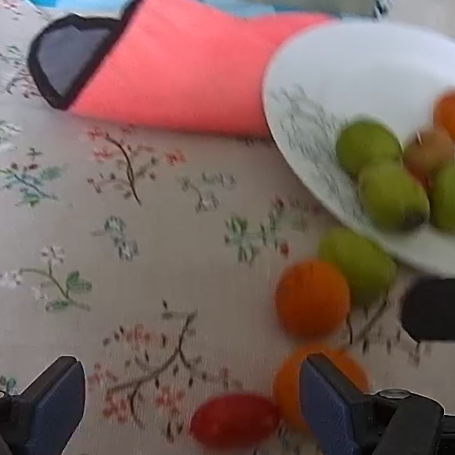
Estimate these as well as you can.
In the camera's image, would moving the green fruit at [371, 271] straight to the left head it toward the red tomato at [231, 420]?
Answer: yes
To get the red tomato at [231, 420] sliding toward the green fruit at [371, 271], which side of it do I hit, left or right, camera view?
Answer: left
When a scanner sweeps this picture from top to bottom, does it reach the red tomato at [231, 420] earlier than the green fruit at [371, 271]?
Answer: no
